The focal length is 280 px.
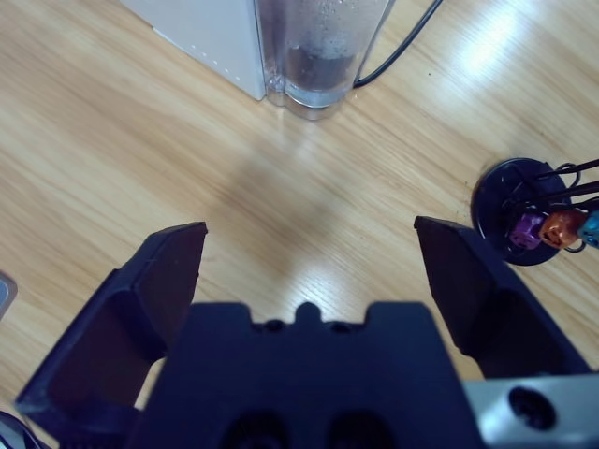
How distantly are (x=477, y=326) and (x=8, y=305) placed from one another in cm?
36.5

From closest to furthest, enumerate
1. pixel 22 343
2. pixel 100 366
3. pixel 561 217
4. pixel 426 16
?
1. pixel 100 366
2. pixel 561 217
3. pixel 22 343
4. pixel 426 16

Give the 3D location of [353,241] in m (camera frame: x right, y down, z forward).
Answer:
(0.046, 0.004, 0.274)

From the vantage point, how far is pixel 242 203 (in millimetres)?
267

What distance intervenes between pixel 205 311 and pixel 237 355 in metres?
0.014

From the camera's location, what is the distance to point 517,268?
0.943ft

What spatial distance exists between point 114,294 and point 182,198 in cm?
20.6

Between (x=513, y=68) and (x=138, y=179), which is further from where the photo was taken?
(x=513, y=68)

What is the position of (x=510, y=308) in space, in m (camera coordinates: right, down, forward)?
(0.057, 0.020, 0.078)

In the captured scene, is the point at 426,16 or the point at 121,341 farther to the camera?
the point at 426,16

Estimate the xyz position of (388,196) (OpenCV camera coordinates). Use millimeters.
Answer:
(82, -41, 279)

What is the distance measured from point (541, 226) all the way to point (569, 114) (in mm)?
163

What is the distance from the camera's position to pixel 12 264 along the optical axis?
0.813 ft

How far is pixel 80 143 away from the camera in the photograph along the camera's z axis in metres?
0.256

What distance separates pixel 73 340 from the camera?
0.204ft

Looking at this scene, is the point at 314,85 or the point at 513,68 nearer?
the point at 314,85

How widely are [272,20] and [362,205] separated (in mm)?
166

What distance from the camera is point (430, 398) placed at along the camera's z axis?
4.5 cm

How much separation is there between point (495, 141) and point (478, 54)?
9.5 centimetres

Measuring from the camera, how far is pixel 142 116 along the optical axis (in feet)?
0.859

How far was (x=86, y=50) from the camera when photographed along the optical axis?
10.21 inches

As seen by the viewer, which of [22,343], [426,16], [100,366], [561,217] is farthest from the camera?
[426,16]

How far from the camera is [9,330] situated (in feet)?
0.805
